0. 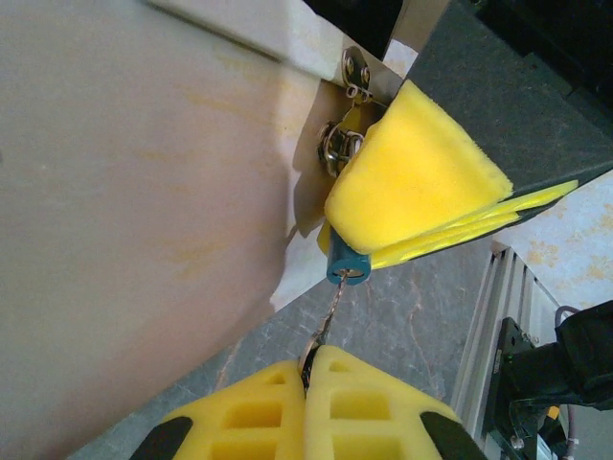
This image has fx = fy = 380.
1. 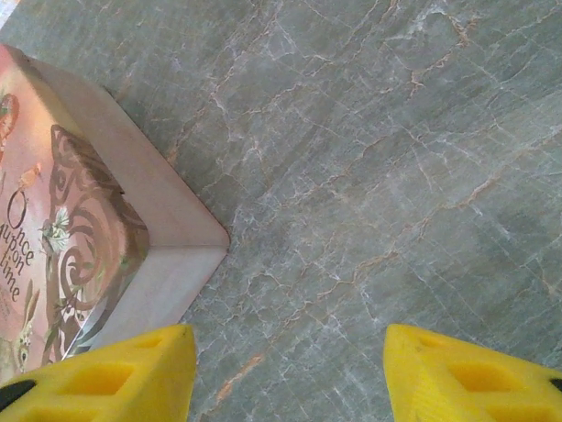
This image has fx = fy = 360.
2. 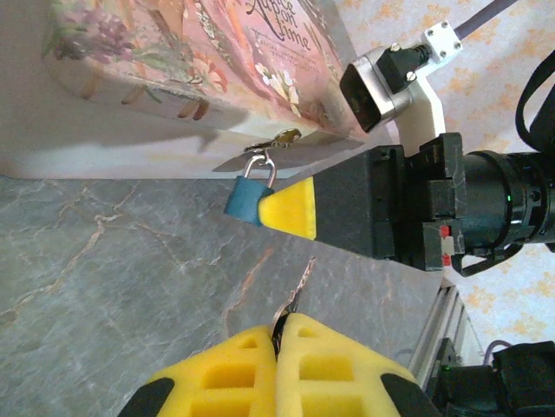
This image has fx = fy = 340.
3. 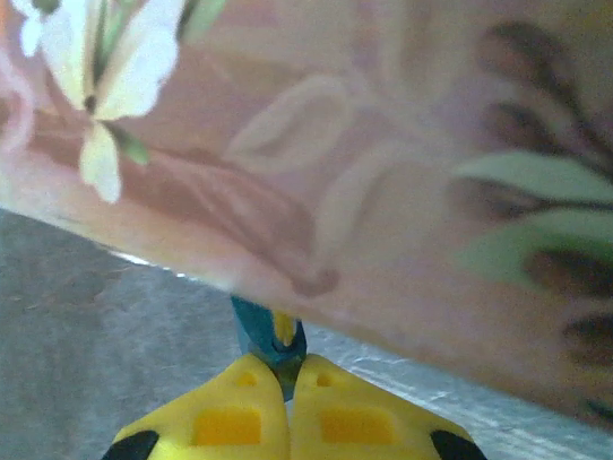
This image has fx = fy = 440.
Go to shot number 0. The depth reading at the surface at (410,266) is 0.445 metres.
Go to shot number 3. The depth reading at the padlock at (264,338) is 0.083 metres.
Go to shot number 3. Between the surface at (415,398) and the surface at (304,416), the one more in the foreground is the surface at (304,416).
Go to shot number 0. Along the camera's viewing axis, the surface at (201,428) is 0.063 metres out.
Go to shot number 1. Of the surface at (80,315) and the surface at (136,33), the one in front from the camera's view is the surface at (80,315).
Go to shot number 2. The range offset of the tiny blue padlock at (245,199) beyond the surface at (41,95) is 0.085 metres.
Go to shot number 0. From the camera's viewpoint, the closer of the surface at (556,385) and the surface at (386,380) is the surface at (386,380).
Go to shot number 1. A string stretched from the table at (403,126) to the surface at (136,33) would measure 0.272 metres.
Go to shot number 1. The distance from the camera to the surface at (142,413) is 0.063 metres.
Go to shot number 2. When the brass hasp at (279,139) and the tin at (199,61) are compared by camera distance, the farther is the brass hasp.
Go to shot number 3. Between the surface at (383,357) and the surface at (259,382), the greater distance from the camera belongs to the surface at (383,357).
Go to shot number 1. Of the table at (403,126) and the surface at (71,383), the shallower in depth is the surface at (71,383).
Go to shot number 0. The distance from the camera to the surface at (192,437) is 0.061 metres.
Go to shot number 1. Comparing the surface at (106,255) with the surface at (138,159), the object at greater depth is the surface at (138,159).
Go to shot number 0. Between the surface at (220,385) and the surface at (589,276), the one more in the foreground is the surface at (220,385).
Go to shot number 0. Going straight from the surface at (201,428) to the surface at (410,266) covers 0.409 metres.
